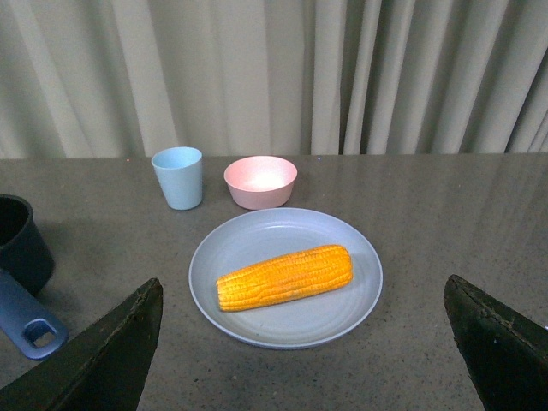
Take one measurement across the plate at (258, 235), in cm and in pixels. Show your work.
True span ≈ 21.8 cm
Edges: (188, 278), (382, 278)
Span in pixels = 382 − 188 = 194 px
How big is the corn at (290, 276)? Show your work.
True span ≈ 15.0 cm
Edges: (218, 294), (351, 262)
Span in pixels = √((351 − 218)² + (294 − 262)²) = 137 px
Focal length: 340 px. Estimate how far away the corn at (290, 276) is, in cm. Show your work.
Depth = focal length × true span ÷ span in pixels = 340 × 15.0 ÷ 137 = 37.2 cm
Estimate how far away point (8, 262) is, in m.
0.363
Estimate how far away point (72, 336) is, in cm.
35.7
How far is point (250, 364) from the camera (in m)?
0.330
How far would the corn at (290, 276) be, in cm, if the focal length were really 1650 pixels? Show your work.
Depth = focal length × true span ÷ span in pixels = 1650 × 15.0 ÷ 137 = 180.7 cm
